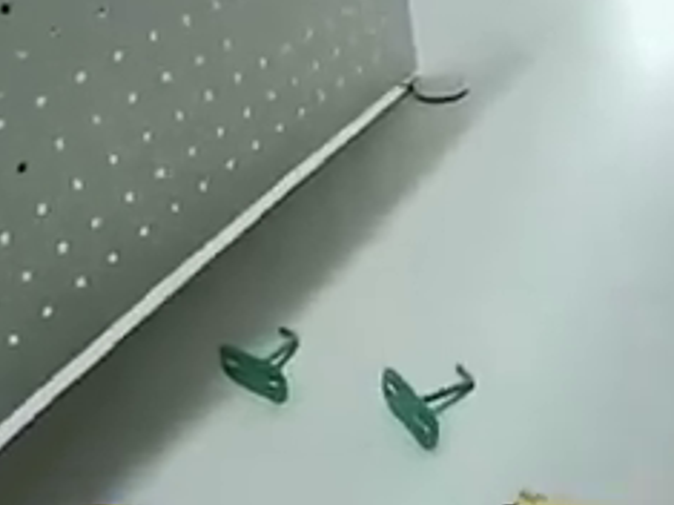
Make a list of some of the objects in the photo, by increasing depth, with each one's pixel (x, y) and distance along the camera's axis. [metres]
1. green plastic hook: [420, 414]; 0.258 m
2. green plastic hook: [265, 377]; 0.294 m

